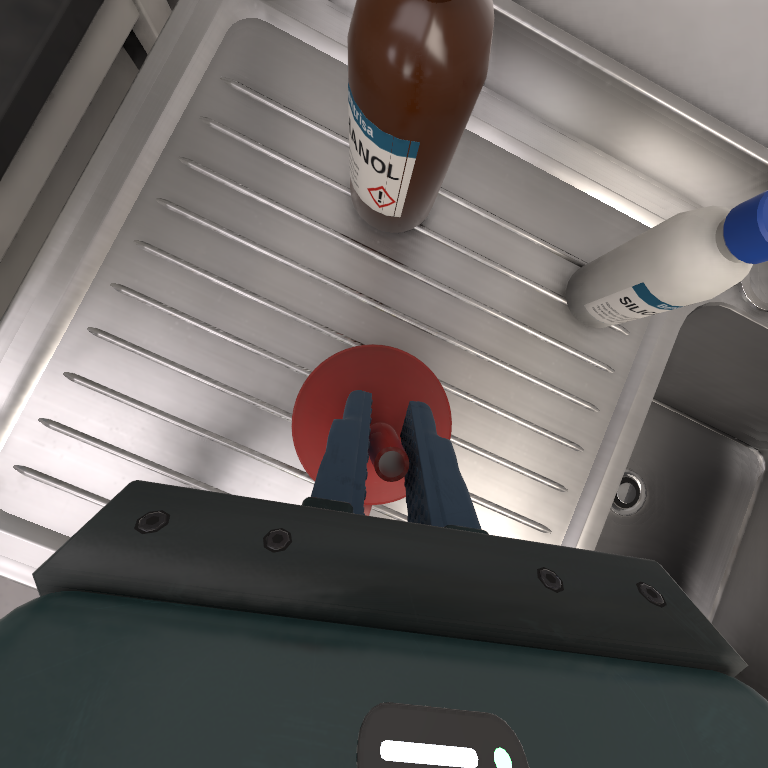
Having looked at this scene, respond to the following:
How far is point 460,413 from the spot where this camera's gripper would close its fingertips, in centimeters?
18.0

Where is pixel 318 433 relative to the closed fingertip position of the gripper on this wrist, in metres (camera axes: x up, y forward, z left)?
(-0.016, 0.041, 0.042)

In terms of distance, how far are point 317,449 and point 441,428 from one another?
8.3 cm

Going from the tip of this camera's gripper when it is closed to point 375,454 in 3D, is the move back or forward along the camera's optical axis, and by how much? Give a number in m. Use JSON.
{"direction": "back", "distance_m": 0.043}

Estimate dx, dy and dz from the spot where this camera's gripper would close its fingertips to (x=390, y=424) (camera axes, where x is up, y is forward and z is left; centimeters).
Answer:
(-0.6, 0.8, -0.2)

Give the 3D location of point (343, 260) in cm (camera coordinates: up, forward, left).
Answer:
(12.1, 30.9, 4.0)

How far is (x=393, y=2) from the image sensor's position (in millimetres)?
151

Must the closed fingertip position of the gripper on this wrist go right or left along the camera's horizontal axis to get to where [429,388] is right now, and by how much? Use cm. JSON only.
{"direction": "right", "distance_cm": 3.0}

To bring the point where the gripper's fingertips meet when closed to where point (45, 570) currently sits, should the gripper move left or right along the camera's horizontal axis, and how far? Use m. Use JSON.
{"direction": "left", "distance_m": 0.048}

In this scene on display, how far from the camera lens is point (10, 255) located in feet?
1.250

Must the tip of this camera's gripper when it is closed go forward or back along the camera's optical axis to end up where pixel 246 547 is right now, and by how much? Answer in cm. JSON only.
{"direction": "back", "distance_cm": 10.0}

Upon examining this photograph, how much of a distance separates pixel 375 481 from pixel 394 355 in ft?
0.279

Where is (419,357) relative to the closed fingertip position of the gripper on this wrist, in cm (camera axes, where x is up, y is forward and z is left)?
(4.1, 16.1, -3.4)

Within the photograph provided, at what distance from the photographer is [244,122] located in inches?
11.97

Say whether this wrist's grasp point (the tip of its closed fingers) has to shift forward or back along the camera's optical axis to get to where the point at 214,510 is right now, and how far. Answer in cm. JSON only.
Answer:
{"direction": "back", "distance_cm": 9.5}

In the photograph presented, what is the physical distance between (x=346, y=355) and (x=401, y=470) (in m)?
0.124

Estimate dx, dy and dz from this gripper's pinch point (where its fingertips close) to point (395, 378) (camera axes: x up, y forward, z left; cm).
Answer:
(1.8, 4.4, -0.6)

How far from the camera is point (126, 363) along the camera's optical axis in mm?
287

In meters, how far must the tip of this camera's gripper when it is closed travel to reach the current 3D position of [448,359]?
0.180

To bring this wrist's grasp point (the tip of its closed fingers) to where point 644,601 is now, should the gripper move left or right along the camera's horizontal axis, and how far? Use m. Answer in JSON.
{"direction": "right", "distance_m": 0.047}
